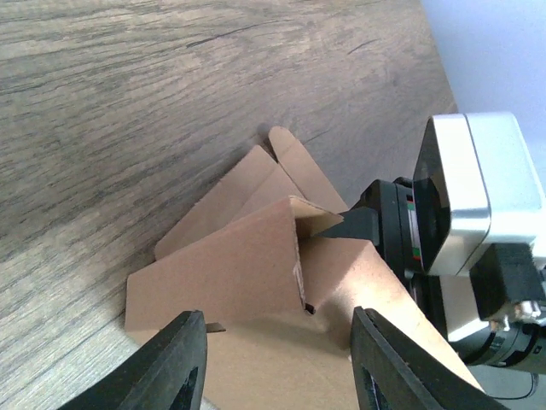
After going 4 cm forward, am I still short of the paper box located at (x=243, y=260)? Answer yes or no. No.
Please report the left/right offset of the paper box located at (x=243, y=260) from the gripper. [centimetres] left 1.2
